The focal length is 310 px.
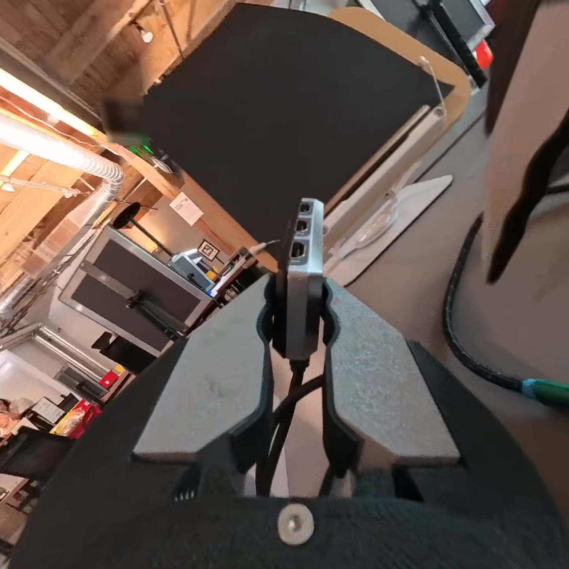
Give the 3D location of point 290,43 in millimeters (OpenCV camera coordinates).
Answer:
(12, -339, 474)

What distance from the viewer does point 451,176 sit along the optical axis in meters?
0.437

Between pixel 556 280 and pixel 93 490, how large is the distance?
0.250m

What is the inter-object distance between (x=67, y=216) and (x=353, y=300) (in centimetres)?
608.0

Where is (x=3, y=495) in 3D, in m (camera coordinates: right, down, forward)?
(-4.151, 3.167, 4.591)

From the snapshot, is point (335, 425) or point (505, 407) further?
point (505, 407)

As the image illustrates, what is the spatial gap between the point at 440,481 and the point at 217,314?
3.05 inches

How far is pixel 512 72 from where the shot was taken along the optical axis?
11.8 centimetres

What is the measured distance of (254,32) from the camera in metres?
0.528

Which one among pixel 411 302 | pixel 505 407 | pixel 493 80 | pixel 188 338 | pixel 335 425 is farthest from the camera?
pixel 411 302

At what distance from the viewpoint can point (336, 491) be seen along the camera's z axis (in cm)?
19.3

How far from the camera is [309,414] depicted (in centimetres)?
27.8

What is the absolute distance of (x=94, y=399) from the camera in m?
2.075

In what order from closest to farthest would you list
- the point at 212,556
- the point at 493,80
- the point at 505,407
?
the point at 212,556
the point at 493,80
the point at 505,407

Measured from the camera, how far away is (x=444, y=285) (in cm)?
27.1

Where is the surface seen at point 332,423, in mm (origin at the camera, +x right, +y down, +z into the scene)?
(11, 32, 68)

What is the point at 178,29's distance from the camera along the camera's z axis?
468.3 cm

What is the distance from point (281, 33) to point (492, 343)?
1.715ft

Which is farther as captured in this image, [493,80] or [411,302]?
[411,302]

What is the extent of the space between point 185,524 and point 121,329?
91.4 cm

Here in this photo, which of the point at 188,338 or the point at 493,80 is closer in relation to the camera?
the point at 188,338

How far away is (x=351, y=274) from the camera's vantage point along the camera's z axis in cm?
45.4

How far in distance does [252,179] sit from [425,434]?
393 millimetres
